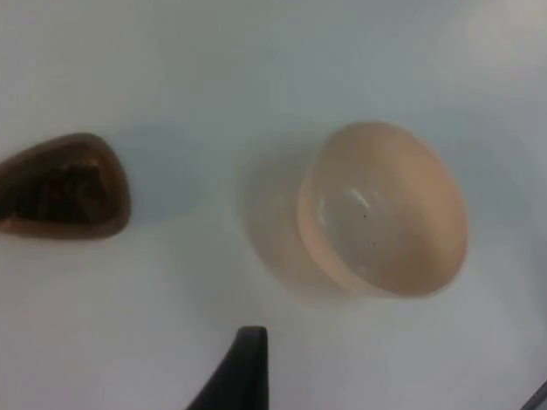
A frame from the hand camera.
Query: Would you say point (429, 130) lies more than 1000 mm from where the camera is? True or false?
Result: False
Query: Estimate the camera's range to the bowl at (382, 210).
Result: About 473 mm
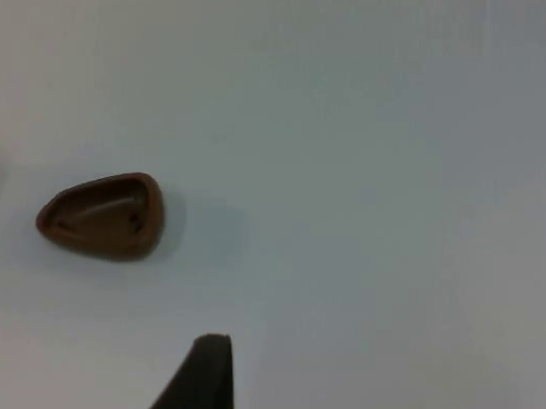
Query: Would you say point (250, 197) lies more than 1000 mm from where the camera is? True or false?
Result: False
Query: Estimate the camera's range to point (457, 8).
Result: About 671 mm
